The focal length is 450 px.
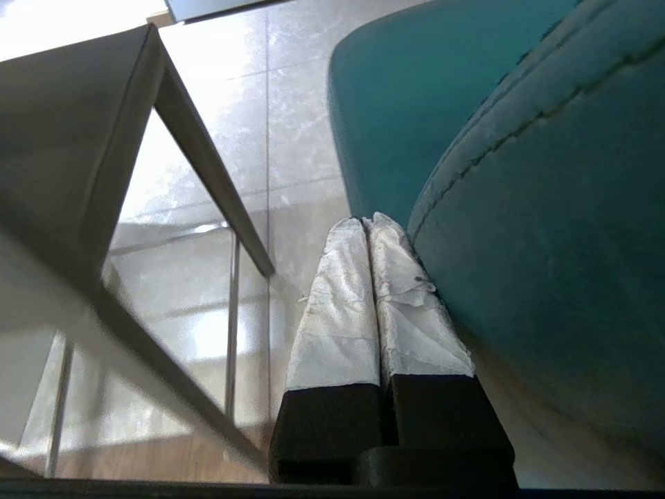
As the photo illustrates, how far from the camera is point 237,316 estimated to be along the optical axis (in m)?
0.946

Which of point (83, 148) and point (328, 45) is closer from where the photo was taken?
point (83, 148)

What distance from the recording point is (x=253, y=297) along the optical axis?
99.1cm

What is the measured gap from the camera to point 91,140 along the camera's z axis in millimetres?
419

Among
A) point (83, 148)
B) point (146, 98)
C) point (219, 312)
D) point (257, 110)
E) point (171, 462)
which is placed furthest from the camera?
point (257, 110)

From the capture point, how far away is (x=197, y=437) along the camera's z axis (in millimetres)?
814

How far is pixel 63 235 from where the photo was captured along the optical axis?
0.326 m

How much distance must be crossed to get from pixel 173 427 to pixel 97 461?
0.496 ft

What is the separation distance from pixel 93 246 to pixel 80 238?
16 millimetres

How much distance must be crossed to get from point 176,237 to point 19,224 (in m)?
0.875

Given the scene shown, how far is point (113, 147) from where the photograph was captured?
41.7cm

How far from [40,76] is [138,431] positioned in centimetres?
63.5

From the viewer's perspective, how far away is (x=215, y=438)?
0.572 m

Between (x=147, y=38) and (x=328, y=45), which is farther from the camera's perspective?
(x=328, y=45)

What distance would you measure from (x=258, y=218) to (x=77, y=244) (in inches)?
31.94

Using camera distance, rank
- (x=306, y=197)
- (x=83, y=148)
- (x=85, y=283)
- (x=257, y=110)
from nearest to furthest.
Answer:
(x=85, y=283) < (x=83, y=148) < (x=306, y=197) < (x=257, y=110)

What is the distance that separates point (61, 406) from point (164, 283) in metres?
0.359

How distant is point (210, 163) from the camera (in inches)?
28.73

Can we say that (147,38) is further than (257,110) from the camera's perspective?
No

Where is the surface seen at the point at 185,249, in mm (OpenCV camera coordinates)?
(-363, 1, 1110)

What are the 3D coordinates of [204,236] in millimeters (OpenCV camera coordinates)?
(-321, -32, 1129)

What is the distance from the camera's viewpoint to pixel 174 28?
193.1 cm

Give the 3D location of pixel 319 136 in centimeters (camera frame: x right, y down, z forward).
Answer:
(-3.7, -32.6, 130.8)
